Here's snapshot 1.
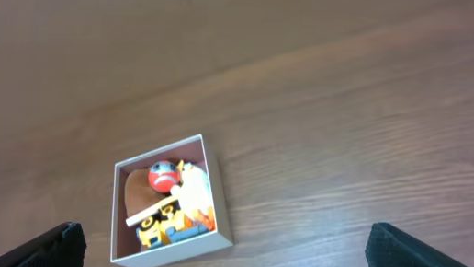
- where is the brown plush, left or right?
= left
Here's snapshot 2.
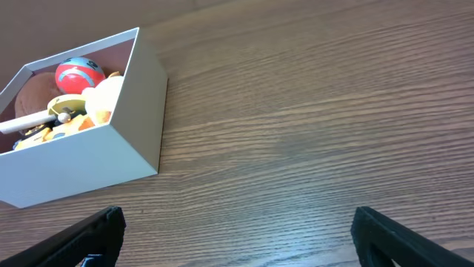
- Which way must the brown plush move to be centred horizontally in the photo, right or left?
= right
